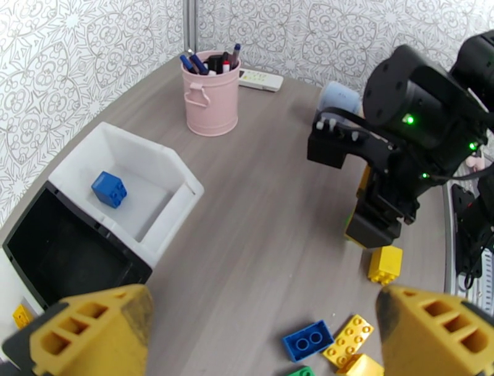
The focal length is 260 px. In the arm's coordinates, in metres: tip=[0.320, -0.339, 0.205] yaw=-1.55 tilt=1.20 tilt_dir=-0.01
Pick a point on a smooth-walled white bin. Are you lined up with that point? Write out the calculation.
Smooth-walled white bin: pixel (163, 190)
Spot straight below the gripper: (246, 343)
Gap right in the image ≈ -0.121 m
Gap up in the image ≈ 0.197 m
Image right, in the arm's axes = (cos(yaw), sin(yaw)) = (cos(-1.55), sin(-1.55)) = (0.021, -1.000)
Image up, in the arm's axes = (-sin(yaw), cos(yaw)) = (1.000, 0.021)
Move = gap right · image right + gap up · image up = -0.121 · (0.021, -1.000) + 0.197 · (1.000, 0.021) = (0.194, 0.125) m
Target = tip + move = (0.320, -0.339) + (0.194, 0.125) = (0.514, -0.214) m
Distance to move = √(0.194² + 0.125²) = 0.231 m
Lined up (within 0.02 m)? 0.231 ≥ 0.02, so no
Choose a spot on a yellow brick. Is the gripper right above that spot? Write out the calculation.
Yellow brick: pixel (355, 332)
Spot straight below the gripper: (246, 343)
Gap right in the image ≈ 0.123 m
Gap up in the image ≈ 0.003 m
Image right, in the arm's axes = (cos(yaw), sin(yaw)) = (cos(-1.55), sin(-1.55)) = (0.021, -1.000)
Image up, in the arm's axes = (-sin(yaw), cos(yaw)) = (1.000, 0.021)
Move = gap right · image right + gap up · image up = 0.123 · (0.021, -1.000) + 0.003 · (1.000, 0.021) = (0.006, -0.123) m
Target = tip + move = (0.320, -0.339) + (0.006, -0.123) = (0.326, -0.462) m
Distance to move = √(0.006² + (-0.123)²) = 0.123 m
Lined up (within 0.02 m)? 0.123 ≥ 0.02, so no
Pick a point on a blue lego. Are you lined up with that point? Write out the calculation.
Blue lego: pixel (311, 339)
Spot straight below the gripper: (246, 343)
Gap right in the image ≈ 0.066 m
Gap up in the image ≈ 0.001 m
Image right, in the arm's axes = (cos(yaw), sin(yaw)) = (cos(-1.55), sin(-1.55)) = (0.021, -1.000)
Image up, in the arm's axes = (-sin(yaw), cos(yaw)) = (1.000, 0.021)
Move = gap right · image right + gap up · image up = 0.066 · (0.021, -1.000) + 0.001 · (1.000, 0.021) = (0.002, -0.066) m
Target = tip + move = (0.320, -0.339) + (0.002, -0.066) = (0.322, -0.405) m
Distance to move = √(0.002² + (-0.066)²) = 0.066 m
Lined up (within 0.02 m)? 0.066 ≥ 0.02, so no
